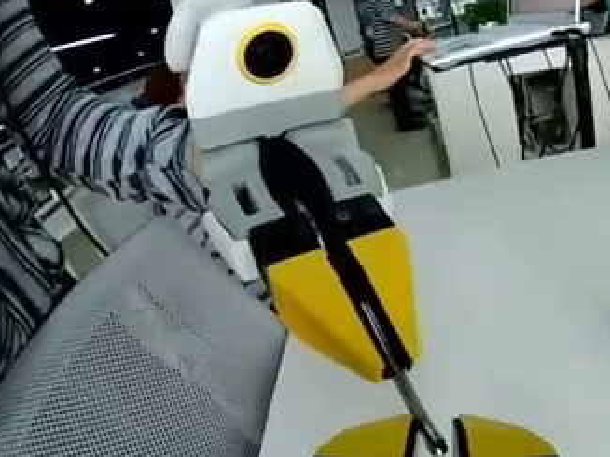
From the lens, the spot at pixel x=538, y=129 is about 2285mm away.
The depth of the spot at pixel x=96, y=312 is 268mm.
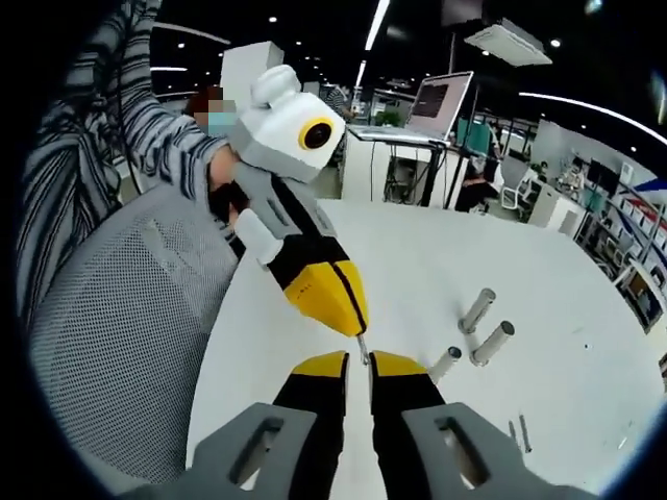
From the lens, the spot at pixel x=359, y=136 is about 499mm away.
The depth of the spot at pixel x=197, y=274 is 245mm.
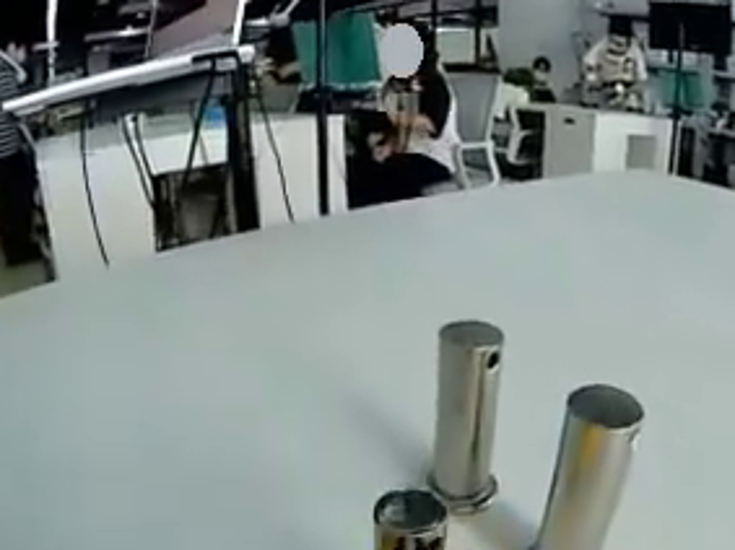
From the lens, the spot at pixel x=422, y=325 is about 312mm away.
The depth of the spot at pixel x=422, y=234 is 486mm.
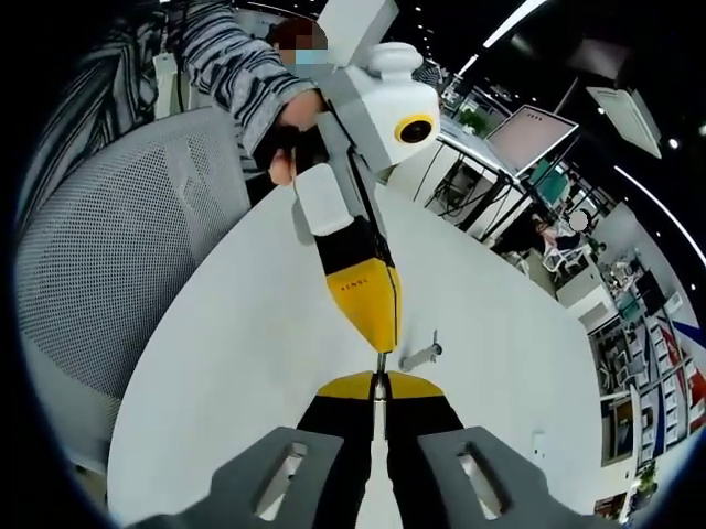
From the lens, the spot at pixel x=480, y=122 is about 3098mm away.
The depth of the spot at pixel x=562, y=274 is 2586mm.
